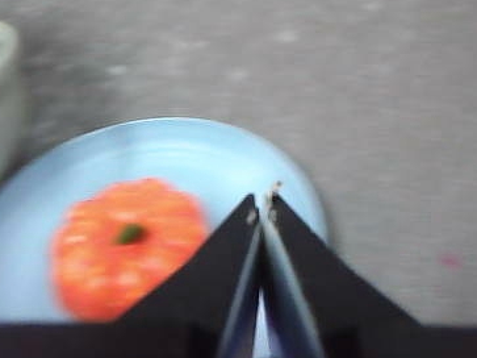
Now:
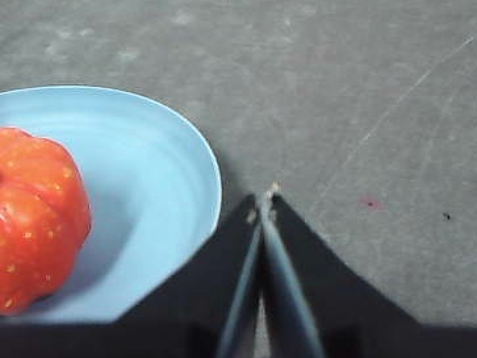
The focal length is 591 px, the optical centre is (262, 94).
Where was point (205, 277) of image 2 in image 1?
on the gripper
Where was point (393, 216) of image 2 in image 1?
[469, 277]
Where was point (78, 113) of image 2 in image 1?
[198, 142]
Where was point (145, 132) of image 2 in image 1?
[254, 167]
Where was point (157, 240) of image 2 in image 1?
hidden
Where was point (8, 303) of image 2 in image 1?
hidden
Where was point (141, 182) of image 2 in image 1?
hidden
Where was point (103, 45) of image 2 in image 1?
[215, 61]
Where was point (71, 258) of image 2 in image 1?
hidden
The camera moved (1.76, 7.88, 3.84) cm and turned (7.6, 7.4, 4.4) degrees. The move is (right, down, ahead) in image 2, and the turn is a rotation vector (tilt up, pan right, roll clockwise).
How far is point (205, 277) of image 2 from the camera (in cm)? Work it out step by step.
In image 1: it moves with the camera, so can't triangulate
Estimated depth ≈ 8.9 cm
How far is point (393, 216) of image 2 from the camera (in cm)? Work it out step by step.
In image 1: (469, 277)
Lens distortion: small
Corrected for the turn = (469, 277) rotated by (-7.6, -7.4, -4.4) degrees = (411, 344)
Disparity in y = 344 − 216 = 128 px
Pixels from centre = 344 − 94 = 250 px
Depth = (focal length × move down − pixels from centre × move ahead) / disparity = (591 × 7.88 − 250 × 3.84) / 128 = (4657.08 − 960) / 128 = 3697.08 / 128 = 28.9 cm
